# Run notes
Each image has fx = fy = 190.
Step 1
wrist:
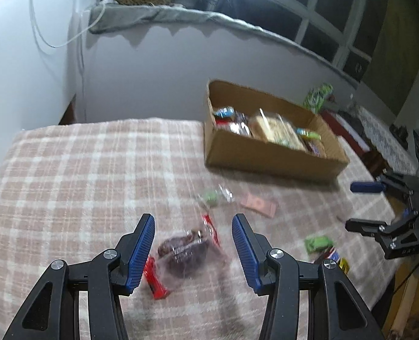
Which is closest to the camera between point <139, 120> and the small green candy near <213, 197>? Between point <139, 120> and the small green candy near <213, 197>, the one closer to the camera is the small green candy near <213, 197>.
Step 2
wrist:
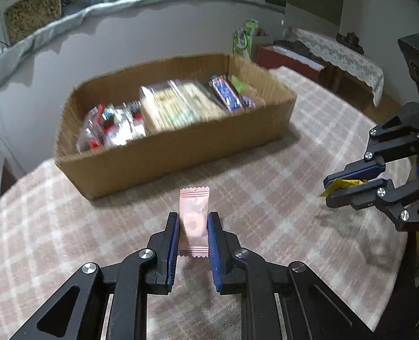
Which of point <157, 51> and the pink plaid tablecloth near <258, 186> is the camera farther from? Given point <157, 51> and the pink plaid tablecloth near <258, 186>, the farther one from the lens is point <157, 51>.
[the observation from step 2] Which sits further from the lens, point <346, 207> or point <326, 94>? Depth comparison of point <326, 94> and point <346, 207>: the farther is point <326, 94>.
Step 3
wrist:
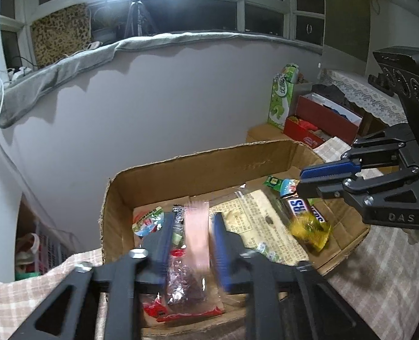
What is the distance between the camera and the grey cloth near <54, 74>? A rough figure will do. The grey cloth near <54, 74> sits 12 inches from the camera.
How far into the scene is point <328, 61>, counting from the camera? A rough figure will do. The camera sees point <328, 61> at a depth of 33 inches.
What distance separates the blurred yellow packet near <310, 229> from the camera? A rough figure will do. The range from the camera to the blurred yellow packet near <310, 229> is 7 inches.
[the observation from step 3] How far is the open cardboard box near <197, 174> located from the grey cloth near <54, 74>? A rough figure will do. distance from the open cardboard box near <197, 174> to the grey cloth near <54, 74> is roughly 18 inches
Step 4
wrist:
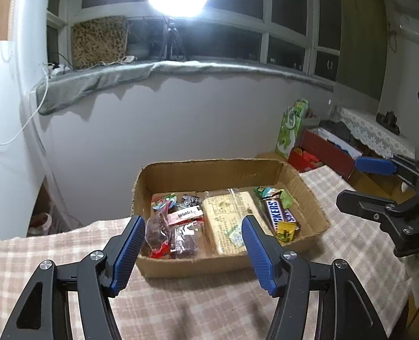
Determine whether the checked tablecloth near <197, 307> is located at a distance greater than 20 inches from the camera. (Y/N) N.
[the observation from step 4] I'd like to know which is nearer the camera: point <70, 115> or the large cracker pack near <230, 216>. Of the large cracker pack near <230, 216> and point <70, 115>, the one nearer the lens is the large cracker pack near <230, 216>.
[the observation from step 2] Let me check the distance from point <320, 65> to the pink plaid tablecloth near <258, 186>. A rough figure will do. The vector from point <320, 65> to the pink plaid tablecloth near <258, 186> has a length of 36 inches.
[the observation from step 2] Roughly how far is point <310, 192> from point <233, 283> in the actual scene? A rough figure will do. The real-world distance between point <310, 192> and point <233, 283> is approximately 6 inches.
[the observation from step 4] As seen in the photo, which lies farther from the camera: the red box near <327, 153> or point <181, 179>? Of the pair the red box near <327, 153> and point <181, 179>, the one farther out is the red box near <327, 153>.
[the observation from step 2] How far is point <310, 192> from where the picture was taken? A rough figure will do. Judging by eye, point <310, 192> is 7 inches from the camera.
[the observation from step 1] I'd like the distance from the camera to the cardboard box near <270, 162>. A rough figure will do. Looking through the camera, the cardboard box near <270, 162> is about 10 inches away.
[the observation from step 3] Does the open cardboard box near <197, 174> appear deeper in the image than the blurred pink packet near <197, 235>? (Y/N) Y.
